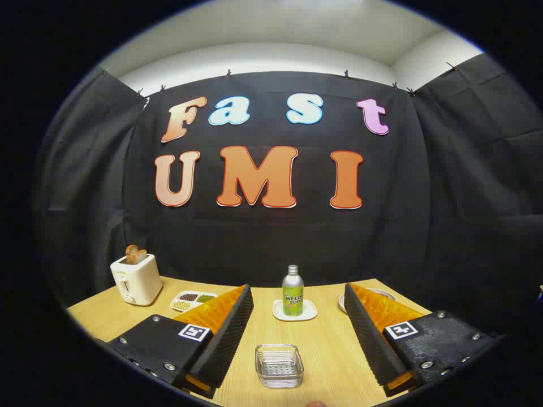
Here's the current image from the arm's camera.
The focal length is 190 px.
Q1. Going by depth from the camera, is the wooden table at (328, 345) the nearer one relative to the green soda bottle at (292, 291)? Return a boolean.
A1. True

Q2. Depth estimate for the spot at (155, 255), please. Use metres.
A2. 0.887 metres.

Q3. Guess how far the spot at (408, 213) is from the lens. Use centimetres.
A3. 77.6 centimetres.

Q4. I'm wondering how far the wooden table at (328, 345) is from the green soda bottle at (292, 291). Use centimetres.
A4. 20.2 centimetres.

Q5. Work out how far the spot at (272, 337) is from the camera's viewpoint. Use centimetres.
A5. 36.0 centimetres.

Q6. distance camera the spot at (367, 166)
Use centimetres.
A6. 80.7 centimetres.

